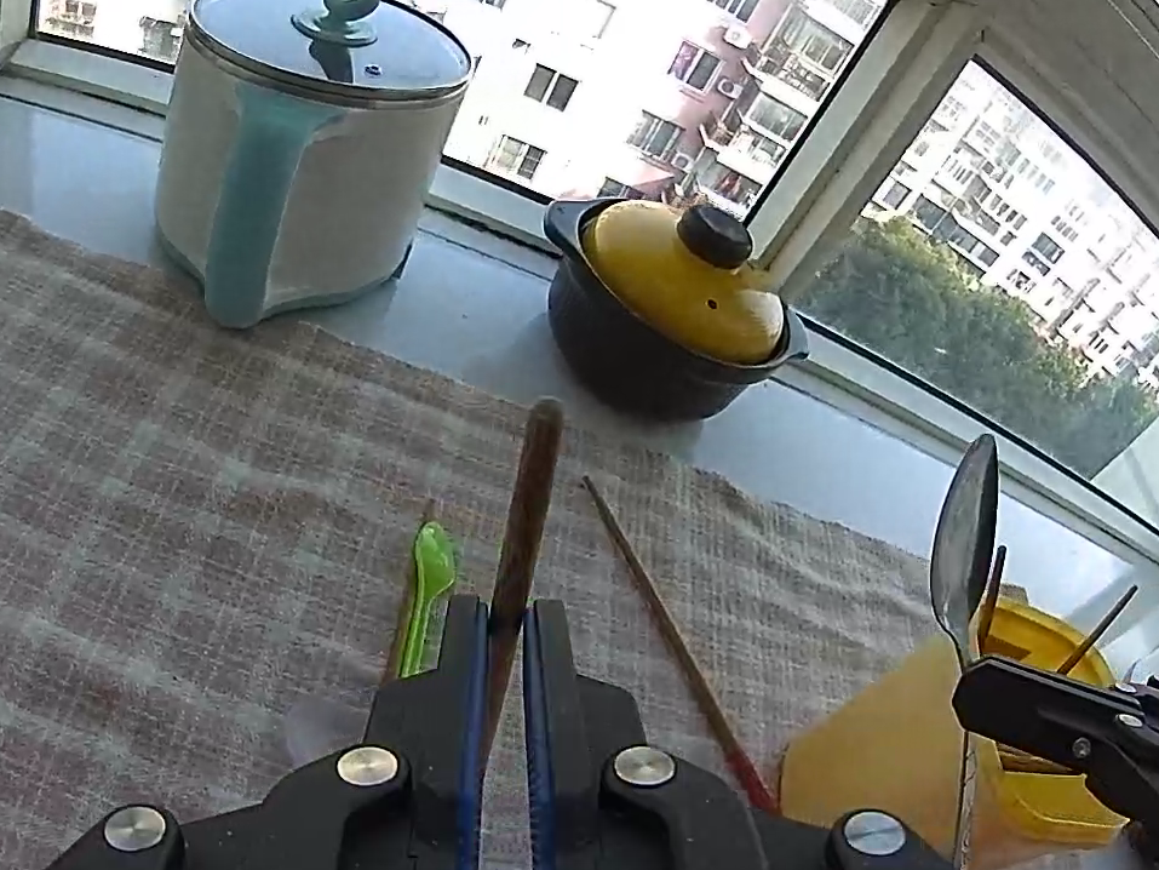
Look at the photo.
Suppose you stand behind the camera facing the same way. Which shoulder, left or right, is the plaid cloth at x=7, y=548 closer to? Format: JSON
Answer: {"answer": "left"}
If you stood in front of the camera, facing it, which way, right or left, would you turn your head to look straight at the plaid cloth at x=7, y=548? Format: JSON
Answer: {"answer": "right"}
